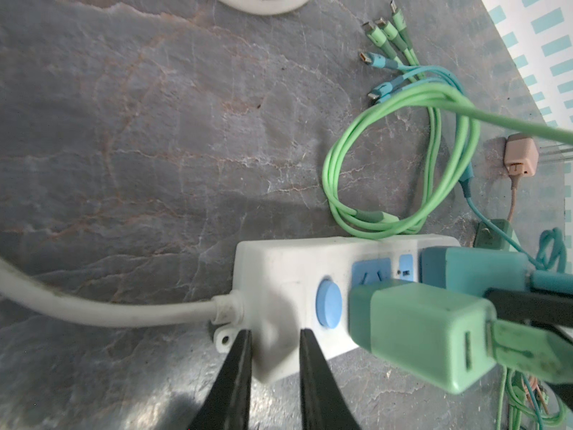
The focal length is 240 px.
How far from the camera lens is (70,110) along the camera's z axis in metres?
0.083

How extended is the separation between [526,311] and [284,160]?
13.3 cm

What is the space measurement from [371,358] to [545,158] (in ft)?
1.965

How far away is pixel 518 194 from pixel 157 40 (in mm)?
509

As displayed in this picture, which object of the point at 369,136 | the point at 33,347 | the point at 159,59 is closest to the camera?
the point at 33,347

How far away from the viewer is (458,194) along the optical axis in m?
0.267

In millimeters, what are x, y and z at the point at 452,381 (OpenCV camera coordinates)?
(55, 52, 85)

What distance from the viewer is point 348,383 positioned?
16.4 cm

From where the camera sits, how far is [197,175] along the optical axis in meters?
0.109

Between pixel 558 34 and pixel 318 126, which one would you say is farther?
pixel 558 34

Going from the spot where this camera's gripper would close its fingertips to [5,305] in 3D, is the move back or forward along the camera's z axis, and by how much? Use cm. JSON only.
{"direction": "back", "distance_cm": 2.2}

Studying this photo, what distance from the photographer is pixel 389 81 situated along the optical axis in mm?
198

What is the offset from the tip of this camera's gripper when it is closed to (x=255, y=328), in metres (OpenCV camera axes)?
(-0.007, -0.005, 0.003)

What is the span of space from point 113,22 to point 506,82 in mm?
507

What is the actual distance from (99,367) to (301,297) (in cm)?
8.0

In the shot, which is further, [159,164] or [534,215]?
[534,215]

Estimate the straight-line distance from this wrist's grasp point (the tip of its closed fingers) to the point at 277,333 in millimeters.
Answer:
5

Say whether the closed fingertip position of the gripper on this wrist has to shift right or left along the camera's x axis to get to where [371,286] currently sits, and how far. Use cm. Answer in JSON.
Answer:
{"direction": "right", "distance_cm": 4.8}

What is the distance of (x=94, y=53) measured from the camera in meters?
0.087

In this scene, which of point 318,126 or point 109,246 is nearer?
point 109,246

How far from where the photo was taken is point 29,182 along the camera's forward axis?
0.077 meters

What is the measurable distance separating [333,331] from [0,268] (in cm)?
12.6

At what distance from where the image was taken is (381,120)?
19.1 cm

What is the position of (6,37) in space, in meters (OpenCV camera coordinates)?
(-0.093, -0.055, 0.073)

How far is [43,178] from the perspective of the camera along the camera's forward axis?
0.257 feet

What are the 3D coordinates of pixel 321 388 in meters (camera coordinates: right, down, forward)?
(0.009, 0.044, 0.067)

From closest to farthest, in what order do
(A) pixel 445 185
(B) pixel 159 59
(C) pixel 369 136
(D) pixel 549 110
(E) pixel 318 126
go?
1. (B) pixel 159 59
2. (A) pixel 445 185
3. (E) pixel 318 126
4. (C) pixel 369 136
5. (D) pixel 549 110
